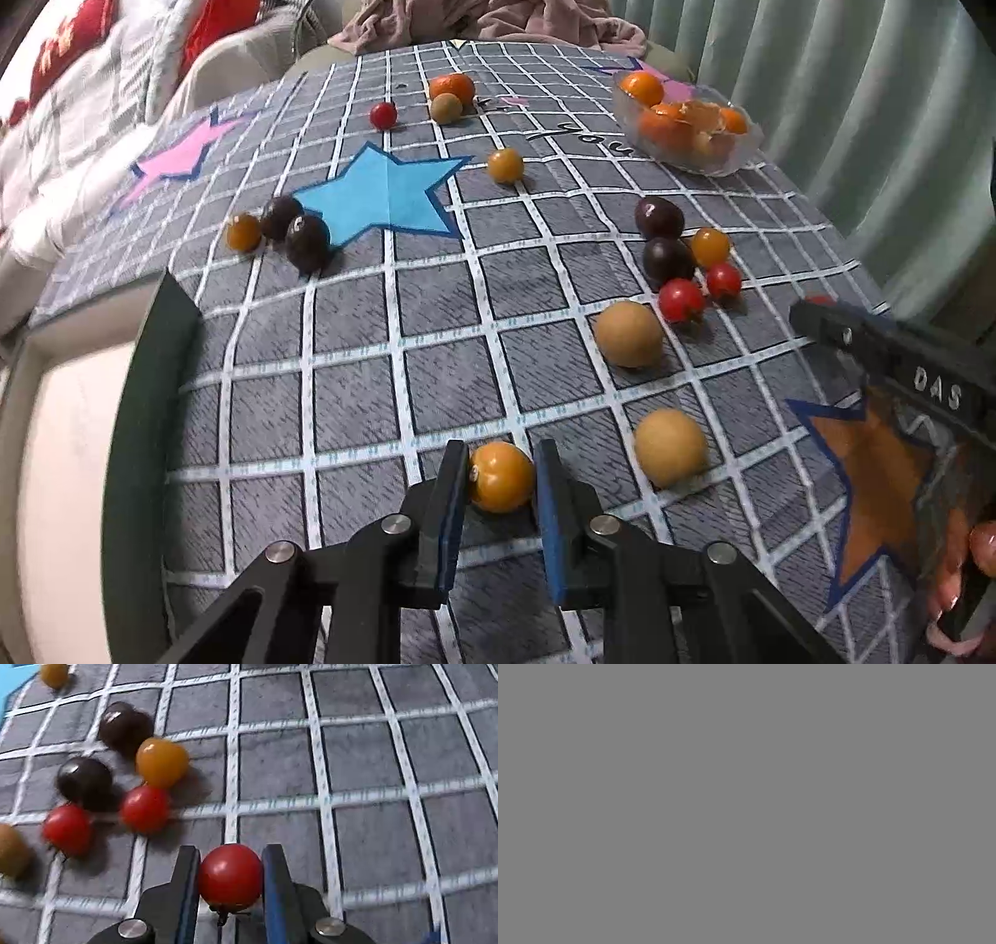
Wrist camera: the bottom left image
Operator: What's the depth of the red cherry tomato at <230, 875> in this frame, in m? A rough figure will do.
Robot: 0.10 metres
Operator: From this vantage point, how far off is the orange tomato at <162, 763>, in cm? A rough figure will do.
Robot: 16 centimetres
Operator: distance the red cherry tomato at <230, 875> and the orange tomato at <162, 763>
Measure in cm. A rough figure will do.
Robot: 7 centimetres
